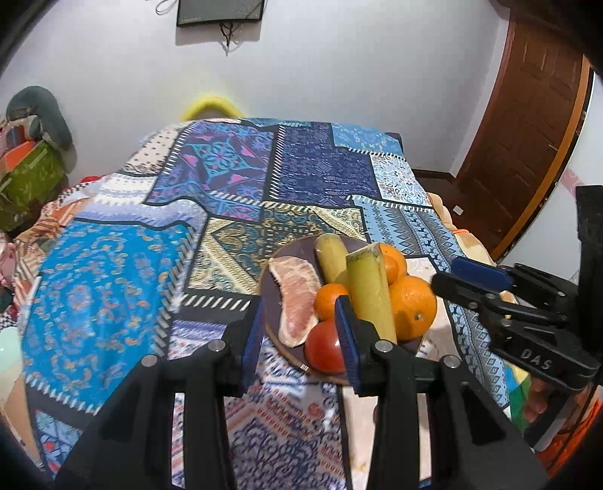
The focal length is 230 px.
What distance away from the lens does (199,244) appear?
27.2 centimetres

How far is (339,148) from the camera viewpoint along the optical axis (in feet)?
1.558

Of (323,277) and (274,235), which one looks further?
(274,235)

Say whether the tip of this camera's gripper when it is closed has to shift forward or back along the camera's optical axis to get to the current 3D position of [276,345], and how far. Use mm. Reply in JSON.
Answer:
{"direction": "forward", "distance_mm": 57}

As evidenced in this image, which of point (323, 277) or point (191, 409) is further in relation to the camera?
point (323, 277)

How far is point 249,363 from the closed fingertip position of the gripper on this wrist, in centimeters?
5.7

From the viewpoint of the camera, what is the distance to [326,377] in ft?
0.558

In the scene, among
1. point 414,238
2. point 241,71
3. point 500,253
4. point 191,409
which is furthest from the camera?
point 500,253

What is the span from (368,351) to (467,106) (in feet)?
7.223

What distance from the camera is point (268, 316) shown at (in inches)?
8.12

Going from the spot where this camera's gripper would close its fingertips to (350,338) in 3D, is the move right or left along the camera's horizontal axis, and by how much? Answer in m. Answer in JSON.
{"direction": "right", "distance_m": 0.019}

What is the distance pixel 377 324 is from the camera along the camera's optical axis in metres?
0.177

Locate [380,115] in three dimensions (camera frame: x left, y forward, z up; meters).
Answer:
(-0.506, 1.280, 0.827)

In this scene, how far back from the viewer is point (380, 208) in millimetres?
399

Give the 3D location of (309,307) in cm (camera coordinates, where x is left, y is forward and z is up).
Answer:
(-0.7, 21.3, -6.0)

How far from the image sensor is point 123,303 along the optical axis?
183 millimetres

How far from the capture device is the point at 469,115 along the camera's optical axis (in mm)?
1400

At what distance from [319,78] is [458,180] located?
1.627 meters

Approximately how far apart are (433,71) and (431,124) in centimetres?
45.3

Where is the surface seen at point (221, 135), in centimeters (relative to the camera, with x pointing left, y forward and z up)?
(16.8, 42.5, 22.4)

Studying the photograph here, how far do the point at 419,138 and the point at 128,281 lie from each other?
1.897 metres

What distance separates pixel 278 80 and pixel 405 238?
3.541ft

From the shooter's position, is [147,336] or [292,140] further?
[292,140]

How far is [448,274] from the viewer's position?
0.448 ft

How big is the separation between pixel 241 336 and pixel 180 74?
1.237 metres

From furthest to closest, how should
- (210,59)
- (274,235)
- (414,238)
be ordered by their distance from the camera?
(210,59), (414,238), (274,235)

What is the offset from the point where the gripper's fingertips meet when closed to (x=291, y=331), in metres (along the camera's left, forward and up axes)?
(0.009, 0.062, -0.042)
